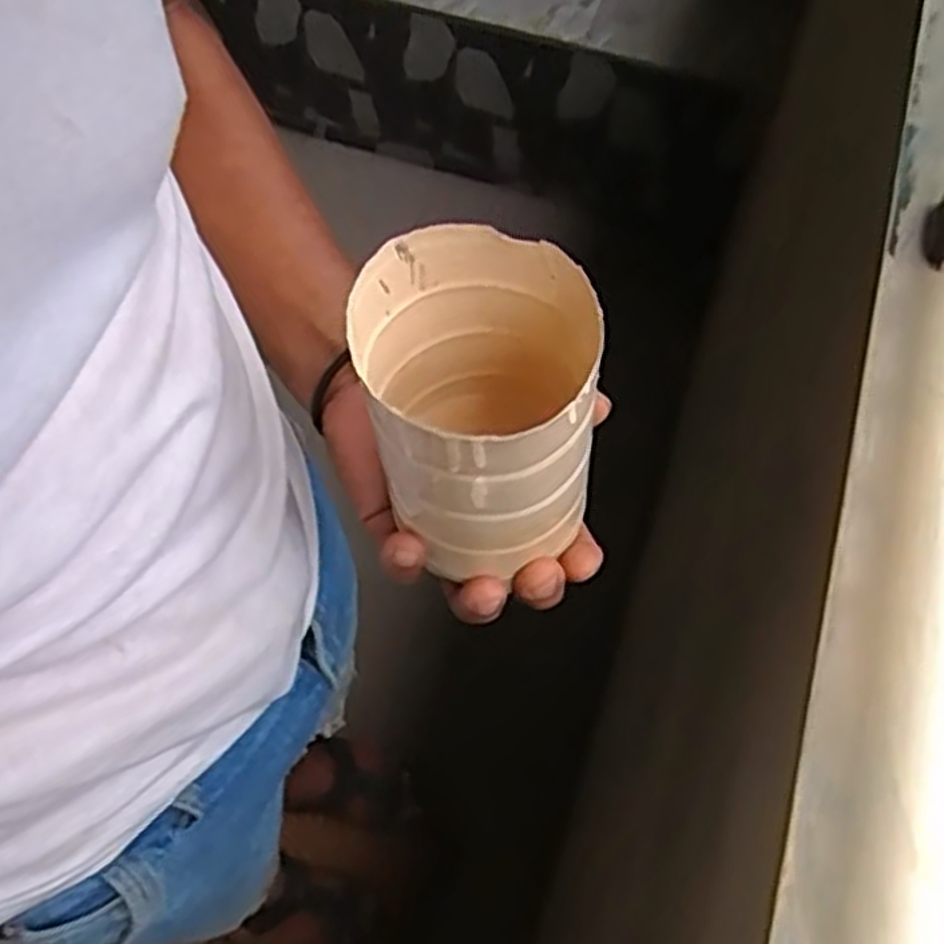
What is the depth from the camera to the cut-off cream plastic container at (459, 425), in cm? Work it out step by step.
Edges: (475, 223), (475, 578)
Physical size parallel to the image plane ≈ 13.4 cm
Apparent size = 578 - 223 = 355 px
Focal length ≈ 940 px
Distance = focal length · physical size / apparent size = 940 · 13.4 / 355 = 35.5 cm
